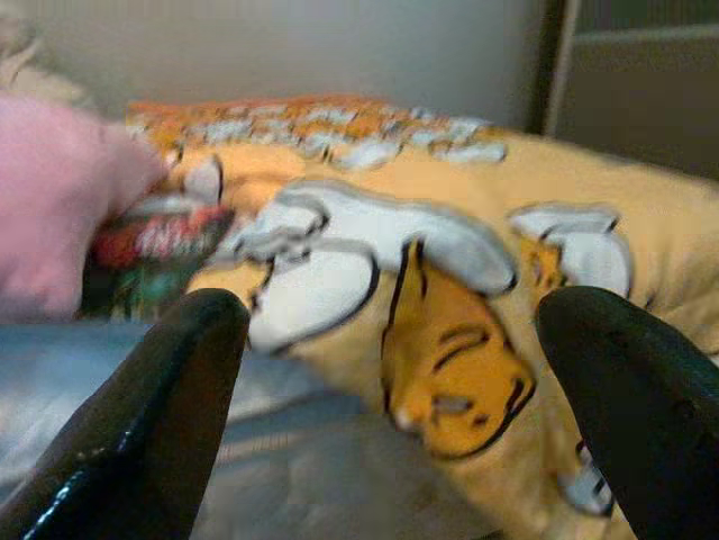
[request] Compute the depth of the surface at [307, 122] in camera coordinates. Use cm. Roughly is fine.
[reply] In this image, the depth of the surface at [307, 122] is roughly 108 centimetres.
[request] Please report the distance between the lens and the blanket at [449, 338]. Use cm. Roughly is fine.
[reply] The blanket at [449, 338] lies at roughly 36 centimetres from the camera.
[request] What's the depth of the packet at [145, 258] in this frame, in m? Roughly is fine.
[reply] Relative to the camera, the packet at [145, 258] sits at a depth of 0.42 metres.
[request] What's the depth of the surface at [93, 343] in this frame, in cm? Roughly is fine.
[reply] The range from the camera to the surface at [93, 343] is 37 centimetres.
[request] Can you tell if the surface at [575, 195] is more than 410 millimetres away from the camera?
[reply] Yes
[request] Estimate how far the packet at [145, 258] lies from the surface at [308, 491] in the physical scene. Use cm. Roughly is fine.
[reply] Measured point to point, the surface at [308, 491] and the packet at [145, 258] are 26 centimetres apart.
